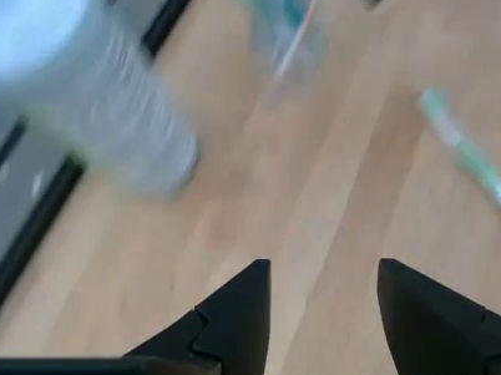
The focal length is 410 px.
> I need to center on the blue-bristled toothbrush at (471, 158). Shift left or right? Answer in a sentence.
To reach the blue-bristled toothbrush at (471, 158), the hand has to go right.
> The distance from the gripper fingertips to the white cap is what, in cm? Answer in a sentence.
The distance from the fingertips to the white cap is 29 centimetres.
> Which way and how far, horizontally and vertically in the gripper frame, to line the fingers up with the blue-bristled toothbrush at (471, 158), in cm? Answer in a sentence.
To center the blue-bristled toothbrush at (471, 158) on the tool axis, the gripper moves 18 centimetres right and 4 centimetres down.
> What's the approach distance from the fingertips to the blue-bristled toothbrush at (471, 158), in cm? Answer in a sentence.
The gripper's remaining advance to be level with the blue-bristled toothbrush at (471, 158) is 30 centimetres.
